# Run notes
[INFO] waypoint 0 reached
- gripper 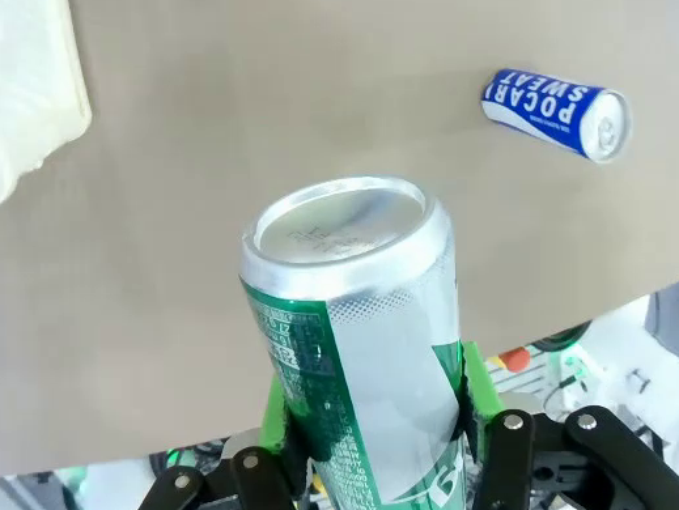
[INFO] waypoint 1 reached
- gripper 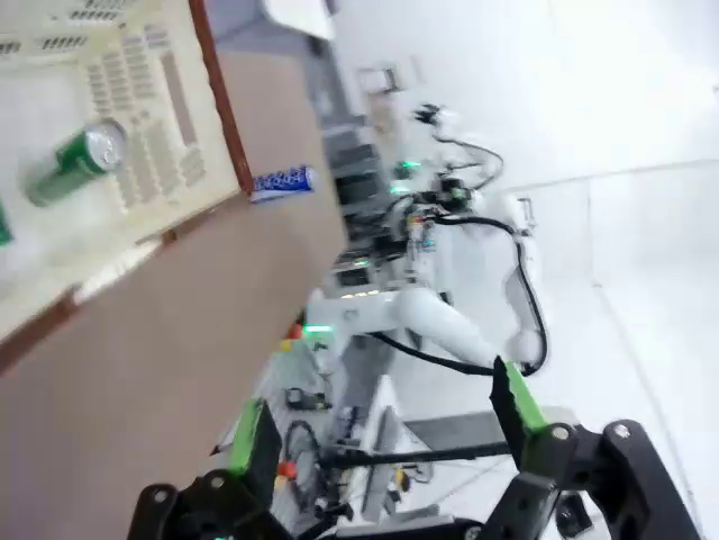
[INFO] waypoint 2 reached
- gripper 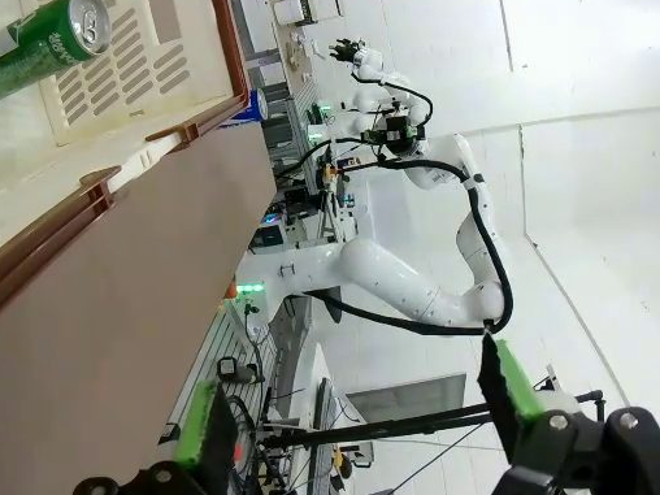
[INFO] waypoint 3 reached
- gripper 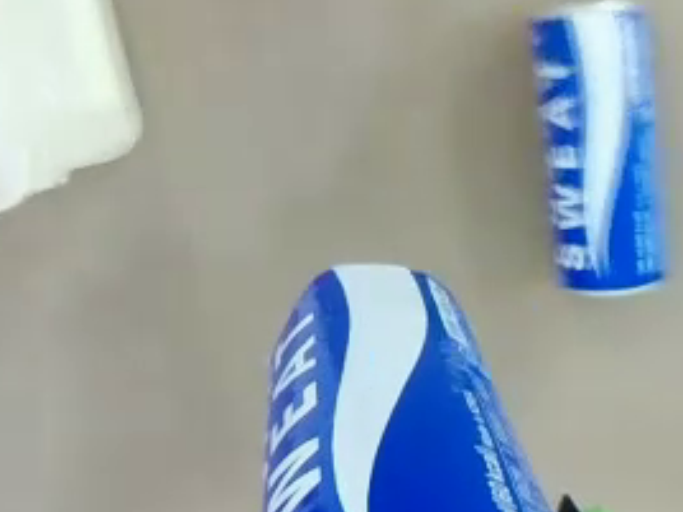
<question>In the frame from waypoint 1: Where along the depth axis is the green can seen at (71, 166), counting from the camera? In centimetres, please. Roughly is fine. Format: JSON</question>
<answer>{"result_cm": 28}</answer>
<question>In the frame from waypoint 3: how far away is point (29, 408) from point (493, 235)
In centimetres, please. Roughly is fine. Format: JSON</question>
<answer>{"result_cm": 27}</answer>
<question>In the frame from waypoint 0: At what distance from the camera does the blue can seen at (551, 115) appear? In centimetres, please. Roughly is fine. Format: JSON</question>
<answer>{"result_cm": 30}</answer>
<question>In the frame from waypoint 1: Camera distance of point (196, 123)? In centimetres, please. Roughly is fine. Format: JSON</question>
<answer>{"result_cm": 37}</answer>
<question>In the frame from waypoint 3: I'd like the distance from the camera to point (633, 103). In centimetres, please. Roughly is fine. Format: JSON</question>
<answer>{"result_cm": 39}</answer>
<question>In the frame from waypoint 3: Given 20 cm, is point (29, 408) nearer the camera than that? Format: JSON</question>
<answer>{"result": false}</answer>
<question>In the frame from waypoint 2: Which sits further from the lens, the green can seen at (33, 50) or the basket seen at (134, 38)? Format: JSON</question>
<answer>{"result": "basket"}</answer>
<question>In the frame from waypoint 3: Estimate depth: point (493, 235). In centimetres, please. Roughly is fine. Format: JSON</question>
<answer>{"result_cm": 46}</answer>
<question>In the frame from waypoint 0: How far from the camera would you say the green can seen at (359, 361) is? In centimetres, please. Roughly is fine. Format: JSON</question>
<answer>{"result_cm": 10}</answer>
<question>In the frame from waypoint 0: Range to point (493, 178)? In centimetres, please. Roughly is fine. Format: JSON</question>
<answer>{"result_cm": 42}</answer>
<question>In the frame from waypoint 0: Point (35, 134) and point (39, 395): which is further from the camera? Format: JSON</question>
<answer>{"result": "point (39, 395)"}</answer>
